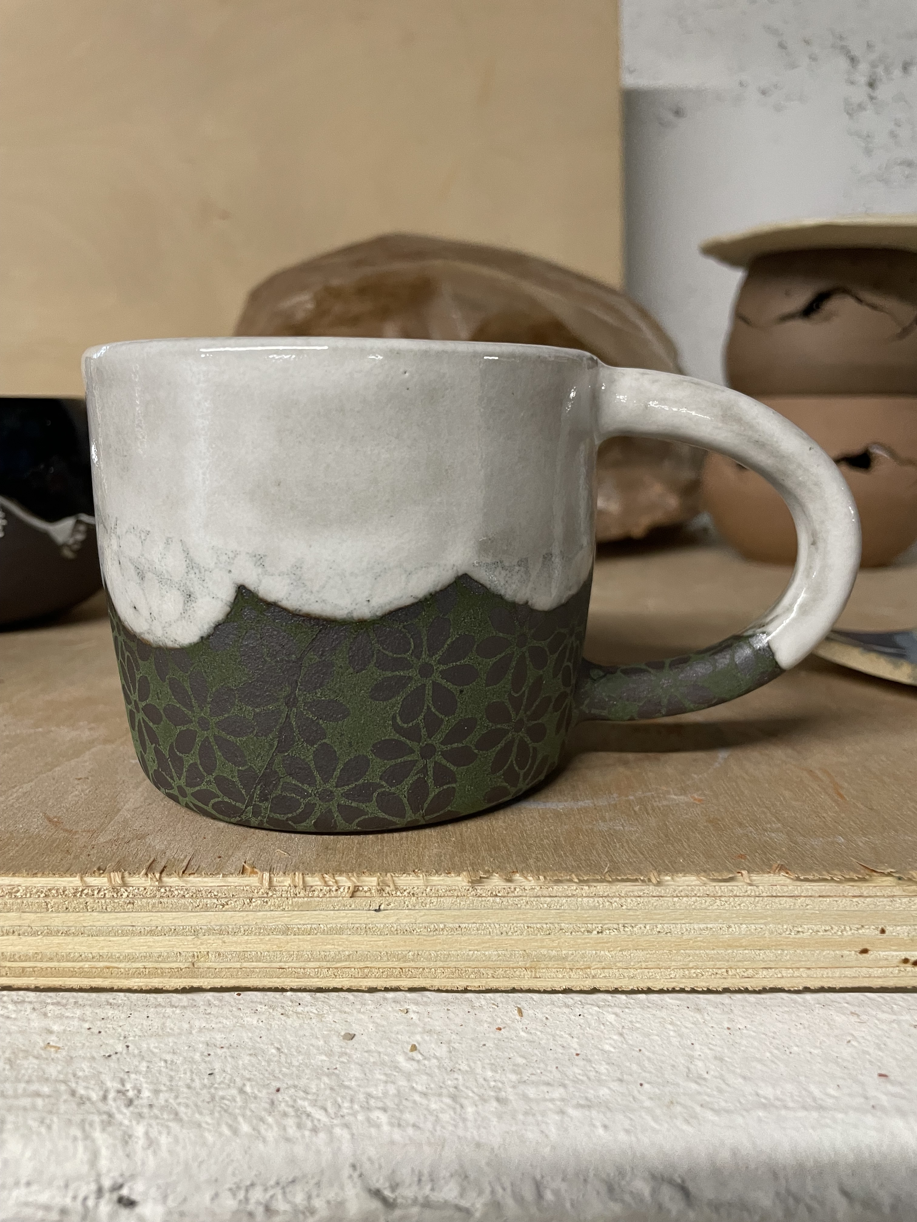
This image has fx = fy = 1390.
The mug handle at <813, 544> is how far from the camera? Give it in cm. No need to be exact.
24 cm

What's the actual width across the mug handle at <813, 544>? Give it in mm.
48 mm

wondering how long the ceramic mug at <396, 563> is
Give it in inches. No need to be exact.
5 in

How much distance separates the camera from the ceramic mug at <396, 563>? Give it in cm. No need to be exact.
21 cm

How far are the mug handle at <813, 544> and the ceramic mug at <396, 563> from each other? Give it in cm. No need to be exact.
8 cm

